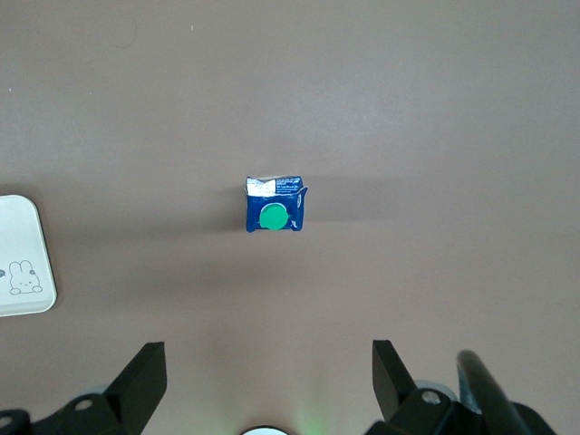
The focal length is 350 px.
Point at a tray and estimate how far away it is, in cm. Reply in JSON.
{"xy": [18, 263], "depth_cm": 63.6}
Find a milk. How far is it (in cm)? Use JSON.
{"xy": [275, 206], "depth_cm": 41.7}
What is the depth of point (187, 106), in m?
0.596
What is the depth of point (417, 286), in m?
0.654
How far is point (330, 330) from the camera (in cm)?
66.9
